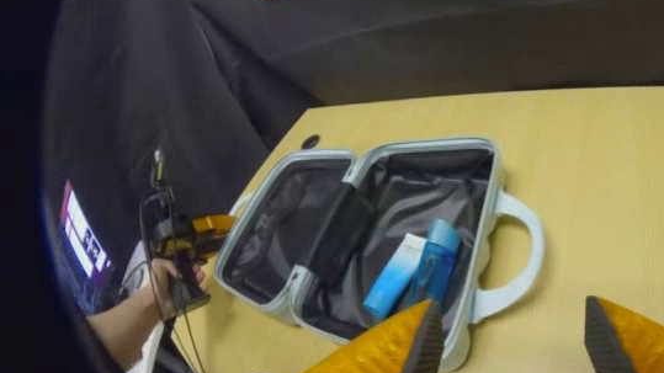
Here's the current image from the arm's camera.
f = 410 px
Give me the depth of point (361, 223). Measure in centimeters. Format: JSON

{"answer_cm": 57.3}

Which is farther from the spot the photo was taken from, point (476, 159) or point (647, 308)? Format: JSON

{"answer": "point (476, 159)"}

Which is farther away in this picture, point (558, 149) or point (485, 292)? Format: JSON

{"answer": "point (558, 149)"}

